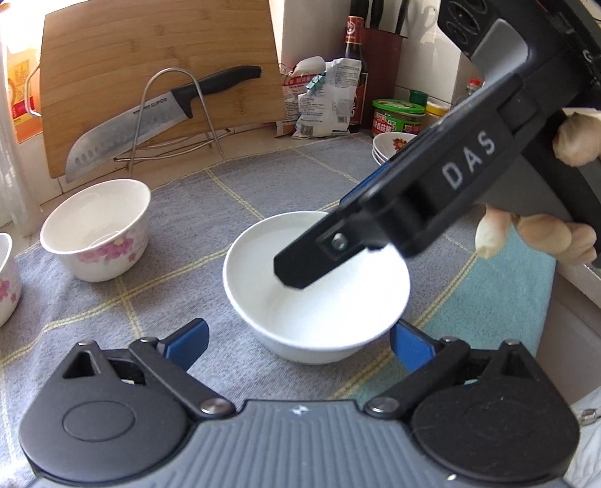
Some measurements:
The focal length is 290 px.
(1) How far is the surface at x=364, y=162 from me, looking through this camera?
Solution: About 41.7 cm from the camera.
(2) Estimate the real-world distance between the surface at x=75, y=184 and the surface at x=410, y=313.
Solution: That's roughly 47.1 cm.
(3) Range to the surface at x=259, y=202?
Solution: 31.2 cm.
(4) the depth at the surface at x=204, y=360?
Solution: 16.7 cm from the camera.
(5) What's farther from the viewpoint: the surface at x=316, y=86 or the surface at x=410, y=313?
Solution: the surface at x=316, y=86
